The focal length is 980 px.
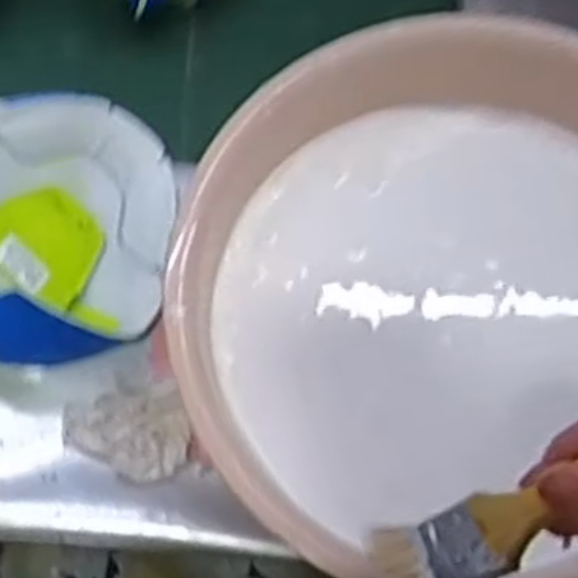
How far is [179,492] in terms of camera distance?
1.881 feet

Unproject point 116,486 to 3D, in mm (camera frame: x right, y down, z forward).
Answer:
(-103, 118, 571)

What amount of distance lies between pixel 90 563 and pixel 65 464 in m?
0.137

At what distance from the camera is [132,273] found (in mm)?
618

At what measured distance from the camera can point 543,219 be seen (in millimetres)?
616

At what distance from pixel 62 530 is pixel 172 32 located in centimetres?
37.3

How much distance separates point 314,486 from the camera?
563mm

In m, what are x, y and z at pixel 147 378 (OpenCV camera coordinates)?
(-0.086, 0.054, 0.589)

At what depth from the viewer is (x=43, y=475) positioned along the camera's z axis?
0.571m

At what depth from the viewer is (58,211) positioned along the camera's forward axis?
0.608 m

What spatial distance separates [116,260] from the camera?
2.052ft

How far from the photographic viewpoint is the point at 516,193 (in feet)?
2.033

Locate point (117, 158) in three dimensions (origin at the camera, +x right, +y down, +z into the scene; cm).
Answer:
(-11.3, -8.5, 64.6)

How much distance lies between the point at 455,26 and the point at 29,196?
266 mm

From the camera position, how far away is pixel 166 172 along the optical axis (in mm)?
648
